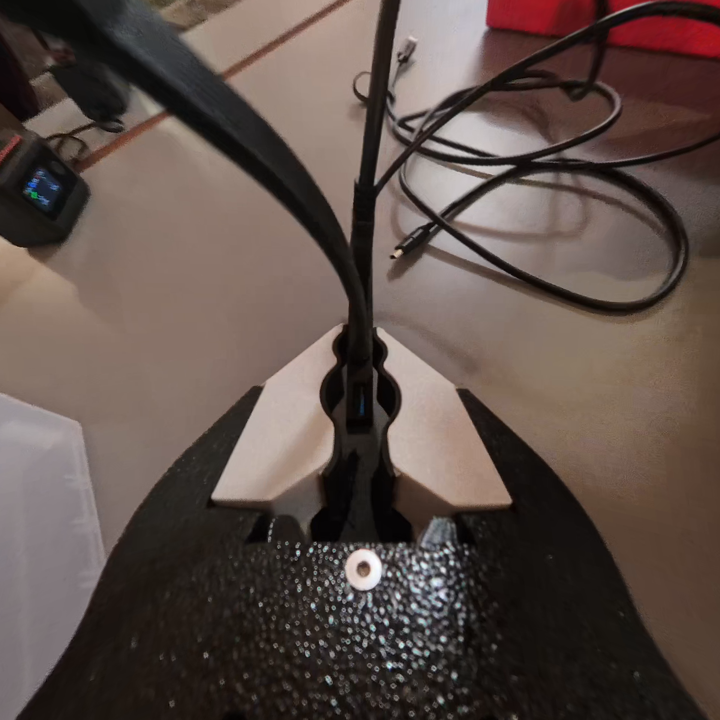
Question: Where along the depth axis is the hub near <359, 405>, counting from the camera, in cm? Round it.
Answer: 11 centimeters.

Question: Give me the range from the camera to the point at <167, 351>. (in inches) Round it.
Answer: 8 inches.

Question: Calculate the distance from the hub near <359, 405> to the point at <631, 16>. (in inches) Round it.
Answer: 10 inches.

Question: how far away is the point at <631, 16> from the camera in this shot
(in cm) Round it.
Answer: 16 centimeters.

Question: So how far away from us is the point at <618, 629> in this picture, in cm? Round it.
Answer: 5 centimeters.

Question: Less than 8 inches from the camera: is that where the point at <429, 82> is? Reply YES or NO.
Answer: NO.

